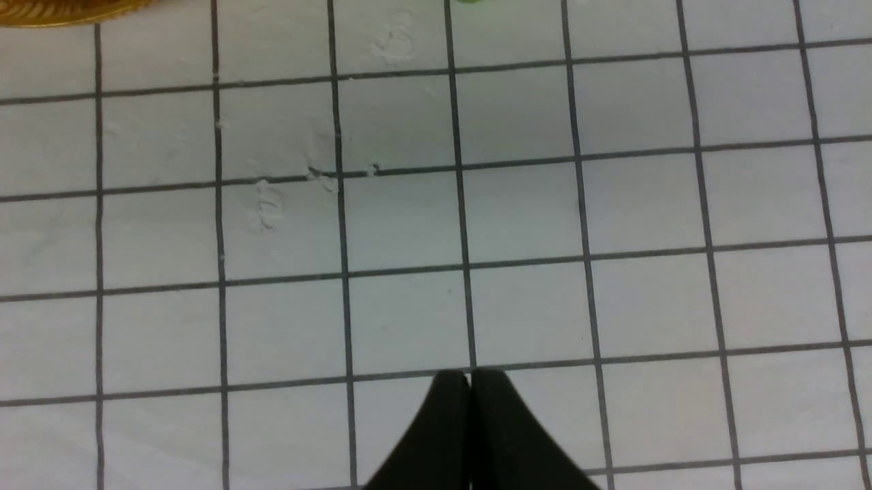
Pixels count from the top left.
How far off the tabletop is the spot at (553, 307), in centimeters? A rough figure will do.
around 0 cm

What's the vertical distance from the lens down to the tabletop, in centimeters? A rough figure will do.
around 25 cm

